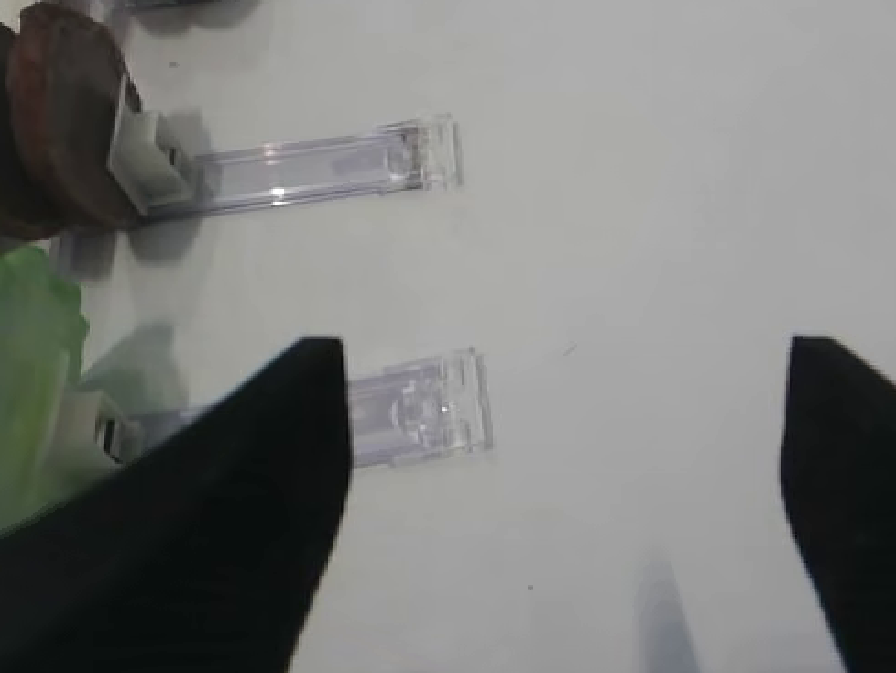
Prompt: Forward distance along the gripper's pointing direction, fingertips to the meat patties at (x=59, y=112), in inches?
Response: 8.5

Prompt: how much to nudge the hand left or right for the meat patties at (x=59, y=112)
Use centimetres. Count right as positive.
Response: -18.3

